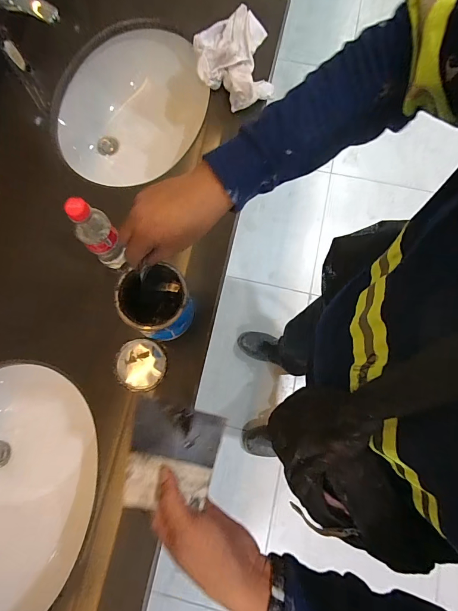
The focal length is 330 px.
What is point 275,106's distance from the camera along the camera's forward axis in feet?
1.123

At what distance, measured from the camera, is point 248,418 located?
1.357 metres

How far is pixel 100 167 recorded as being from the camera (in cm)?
89.4

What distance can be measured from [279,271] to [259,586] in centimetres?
131.6

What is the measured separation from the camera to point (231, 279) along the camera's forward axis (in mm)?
1475

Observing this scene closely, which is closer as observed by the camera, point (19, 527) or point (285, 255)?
point (19, 527)

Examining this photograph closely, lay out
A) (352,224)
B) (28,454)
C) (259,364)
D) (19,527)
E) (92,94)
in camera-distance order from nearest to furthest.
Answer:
(19,527) < (28,454) < (92,94) < (259,364) < (352,224)

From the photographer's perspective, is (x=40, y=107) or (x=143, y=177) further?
(x=143, y=177)

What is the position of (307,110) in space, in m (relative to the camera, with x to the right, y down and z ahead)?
(0.078, -0.194, 0.332)

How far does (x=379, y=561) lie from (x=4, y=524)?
0.697m

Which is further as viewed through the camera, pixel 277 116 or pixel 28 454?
pixel 28 454

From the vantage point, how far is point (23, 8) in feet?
1.837

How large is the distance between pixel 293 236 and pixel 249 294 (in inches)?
13.43

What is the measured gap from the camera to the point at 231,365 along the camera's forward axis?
1.391 meters

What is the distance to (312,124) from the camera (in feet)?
1.090

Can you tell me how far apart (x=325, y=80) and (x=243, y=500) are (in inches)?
54.90

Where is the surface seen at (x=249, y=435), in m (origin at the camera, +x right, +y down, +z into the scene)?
(0.077, 0.505, 1.319)

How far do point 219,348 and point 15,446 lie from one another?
2.646 feet

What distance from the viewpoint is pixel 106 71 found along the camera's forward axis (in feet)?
2.680

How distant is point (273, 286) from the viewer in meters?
1.497

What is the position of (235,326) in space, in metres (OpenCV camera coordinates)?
(0.026, 0.090, 1.444)

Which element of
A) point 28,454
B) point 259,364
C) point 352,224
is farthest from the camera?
point 352,224

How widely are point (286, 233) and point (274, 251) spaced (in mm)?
97
